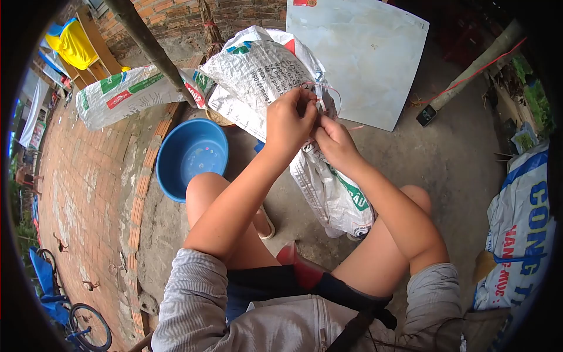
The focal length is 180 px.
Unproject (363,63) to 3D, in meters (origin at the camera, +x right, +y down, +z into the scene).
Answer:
(0.345, -0.494, 0.635)

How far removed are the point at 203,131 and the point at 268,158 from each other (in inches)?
29.61

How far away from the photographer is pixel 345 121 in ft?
2.847

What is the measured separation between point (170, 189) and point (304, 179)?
2.601ft

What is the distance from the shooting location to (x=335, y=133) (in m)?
0.279

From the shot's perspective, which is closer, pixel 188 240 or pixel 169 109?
pixel 188 240

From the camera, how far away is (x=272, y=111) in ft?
0.837

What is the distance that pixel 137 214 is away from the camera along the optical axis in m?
0.742

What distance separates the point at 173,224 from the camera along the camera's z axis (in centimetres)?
79.8

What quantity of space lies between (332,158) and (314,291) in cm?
35.5

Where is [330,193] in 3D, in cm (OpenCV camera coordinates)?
(11.2, 4.6, 44.3)

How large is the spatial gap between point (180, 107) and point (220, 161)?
459mm

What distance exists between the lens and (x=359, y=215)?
385 millimetres

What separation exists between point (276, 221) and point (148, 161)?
0.793m

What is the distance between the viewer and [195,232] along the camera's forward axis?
26.3 centimetres

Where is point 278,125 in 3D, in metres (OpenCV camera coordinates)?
(-0.009, -0.071, 0.252)

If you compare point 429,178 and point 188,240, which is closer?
point 188,240

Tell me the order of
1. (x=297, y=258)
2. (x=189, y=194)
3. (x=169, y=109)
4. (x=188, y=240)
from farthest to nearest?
(x=169, y=109) → (x=297, y=258) → (x=189, y=194) → (x=188, y=240)

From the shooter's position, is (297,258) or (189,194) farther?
(297,258)

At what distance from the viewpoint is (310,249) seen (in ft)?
2.588

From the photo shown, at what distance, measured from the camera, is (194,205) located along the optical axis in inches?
12.95

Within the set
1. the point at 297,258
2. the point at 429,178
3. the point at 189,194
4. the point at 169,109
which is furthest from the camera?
the point at 169,109

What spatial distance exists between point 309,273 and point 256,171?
1.211 feet
